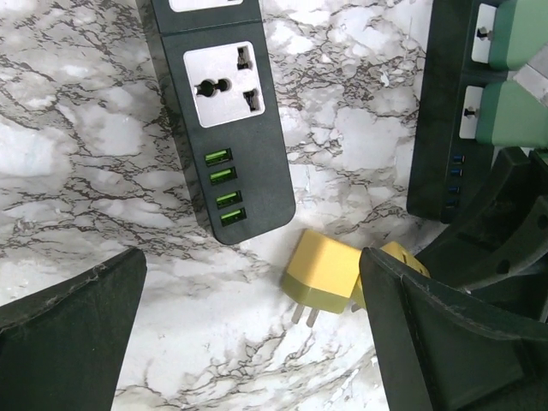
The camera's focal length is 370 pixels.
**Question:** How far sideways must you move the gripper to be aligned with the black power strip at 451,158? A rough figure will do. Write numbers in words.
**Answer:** Right one hundred thirty-one millimetres

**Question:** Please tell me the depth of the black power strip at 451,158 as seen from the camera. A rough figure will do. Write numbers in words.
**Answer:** Two hundred fifty-two millimetres

